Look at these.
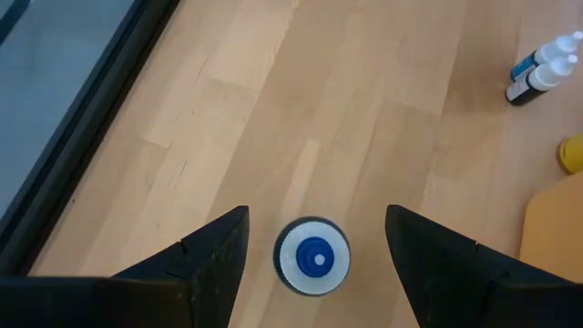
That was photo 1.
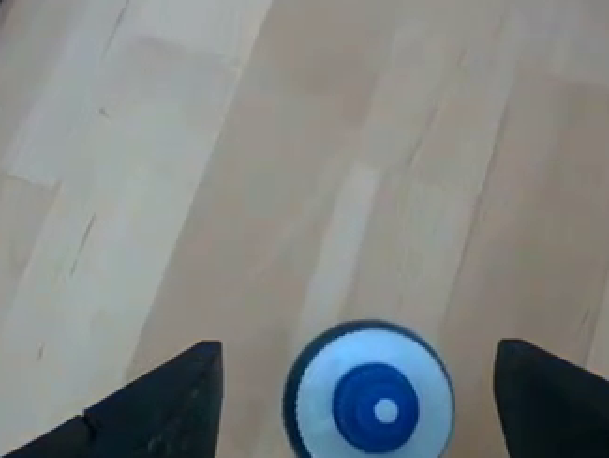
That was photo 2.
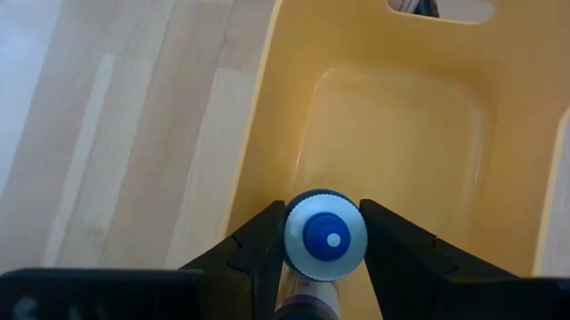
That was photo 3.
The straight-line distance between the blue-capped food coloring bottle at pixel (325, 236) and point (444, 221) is 128 millimeters.
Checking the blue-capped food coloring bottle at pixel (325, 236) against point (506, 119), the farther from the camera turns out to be point (506, 119).
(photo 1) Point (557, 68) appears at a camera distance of 194 millimeters.
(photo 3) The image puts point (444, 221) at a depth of 179 millimeters.
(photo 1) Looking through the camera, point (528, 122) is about 215 millimeters away.
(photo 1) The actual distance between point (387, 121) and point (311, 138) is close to 58 millimeters.
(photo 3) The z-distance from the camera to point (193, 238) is 196 millimeters.
